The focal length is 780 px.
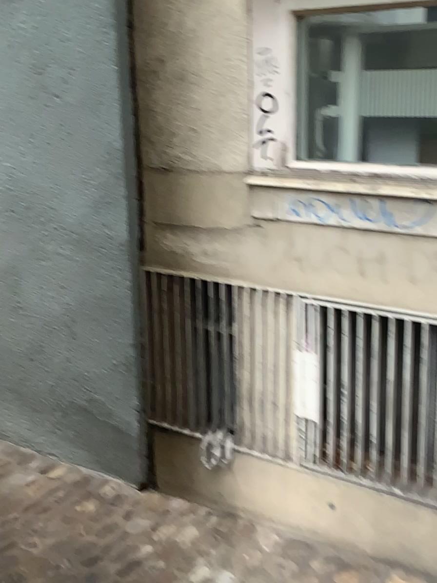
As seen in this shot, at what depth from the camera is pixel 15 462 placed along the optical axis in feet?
11.6

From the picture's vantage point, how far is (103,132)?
2788 mm

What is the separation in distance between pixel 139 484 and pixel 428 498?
48.1 inches

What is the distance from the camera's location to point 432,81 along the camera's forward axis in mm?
2354

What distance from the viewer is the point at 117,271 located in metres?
2.92

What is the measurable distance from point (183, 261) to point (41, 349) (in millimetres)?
969

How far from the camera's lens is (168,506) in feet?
9.78

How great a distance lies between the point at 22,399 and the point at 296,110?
197 centimetres

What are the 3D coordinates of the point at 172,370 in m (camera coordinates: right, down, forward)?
(-0.17, 0.29, 2.91)

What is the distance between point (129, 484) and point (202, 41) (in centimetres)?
175

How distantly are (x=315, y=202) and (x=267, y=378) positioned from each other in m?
0.64

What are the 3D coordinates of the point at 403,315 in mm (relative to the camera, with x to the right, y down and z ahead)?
(551, 73, 2312)

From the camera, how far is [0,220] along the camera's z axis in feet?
11.1

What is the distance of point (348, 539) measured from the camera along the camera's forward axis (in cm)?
255

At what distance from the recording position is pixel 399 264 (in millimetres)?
2249

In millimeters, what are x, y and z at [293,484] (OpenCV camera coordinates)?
(255, 653, 2662)

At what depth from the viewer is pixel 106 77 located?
2699mm
